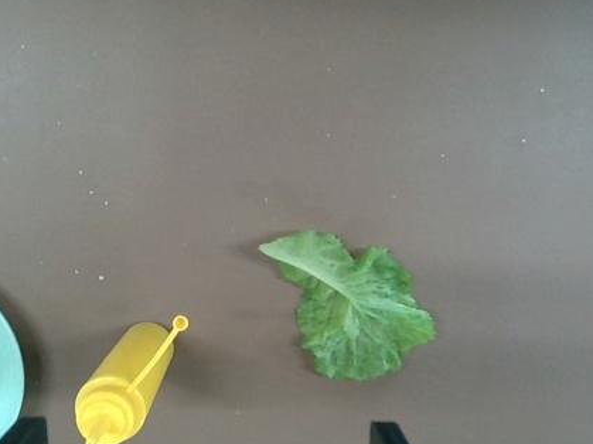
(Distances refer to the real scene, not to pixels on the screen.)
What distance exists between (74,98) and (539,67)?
0.406 metres

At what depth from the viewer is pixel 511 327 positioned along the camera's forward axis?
1.694ft

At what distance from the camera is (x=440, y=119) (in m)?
0.493

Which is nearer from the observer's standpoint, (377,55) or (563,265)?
(377,55)

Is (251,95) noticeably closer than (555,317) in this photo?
Yes

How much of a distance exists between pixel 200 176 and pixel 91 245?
11.6cm

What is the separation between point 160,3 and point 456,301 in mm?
371

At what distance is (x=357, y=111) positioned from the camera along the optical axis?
48.6 cm

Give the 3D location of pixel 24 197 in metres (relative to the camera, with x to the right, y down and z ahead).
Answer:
(-0.241, -0.022, 0.467)

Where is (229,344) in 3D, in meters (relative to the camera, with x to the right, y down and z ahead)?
(-0.061, 0.112, 0.496)

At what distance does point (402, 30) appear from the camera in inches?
19.01

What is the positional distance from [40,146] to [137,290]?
0.154 meters

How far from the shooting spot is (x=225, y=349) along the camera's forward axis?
0.496 metres

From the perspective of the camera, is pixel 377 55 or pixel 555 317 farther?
pixel 555 317

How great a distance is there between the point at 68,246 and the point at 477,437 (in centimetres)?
41.8

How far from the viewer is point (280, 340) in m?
0.500

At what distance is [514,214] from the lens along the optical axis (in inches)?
19.95

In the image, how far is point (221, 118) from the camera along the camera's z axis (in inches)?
18.74

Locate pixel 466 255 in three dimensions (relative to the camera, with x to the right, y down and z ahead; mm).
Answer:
(152, 30, 506)

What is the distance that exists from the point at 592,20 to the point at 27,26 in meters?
0.487

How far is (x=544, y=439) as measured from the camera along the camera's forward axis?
52.9 cm
